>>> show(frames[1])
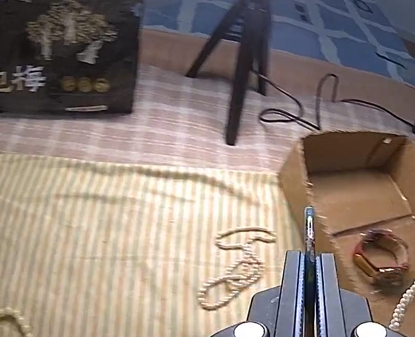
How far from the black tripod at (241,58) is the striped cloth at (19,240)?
11.4 in
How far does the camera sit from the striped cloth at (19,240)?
11.3 in
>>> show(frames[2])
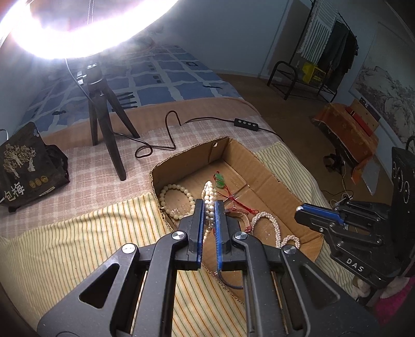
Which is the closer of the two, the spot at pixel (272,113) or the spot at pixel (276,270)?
the spot at pixel (276,270)
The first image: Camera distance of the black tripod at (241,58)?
14.6 in
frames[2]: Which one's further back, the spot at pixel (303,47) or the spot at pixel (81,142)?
the spot at pixel (303,47)
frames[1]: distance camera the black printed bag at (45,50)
13.1 in
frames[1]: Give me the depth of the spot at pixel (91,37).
13.1 in
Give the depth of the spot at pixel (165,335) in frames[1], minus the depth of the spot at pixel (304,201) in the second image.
-1.6 in
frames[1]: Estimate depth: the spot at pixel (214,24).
24.0 in
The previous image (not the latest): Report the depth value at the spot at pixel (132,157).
14.5 in
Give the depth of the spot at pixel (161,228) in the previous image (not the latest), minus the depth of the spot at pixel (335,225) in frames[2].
8.1 in
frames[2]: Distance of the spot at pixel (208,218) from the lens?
4.6 in
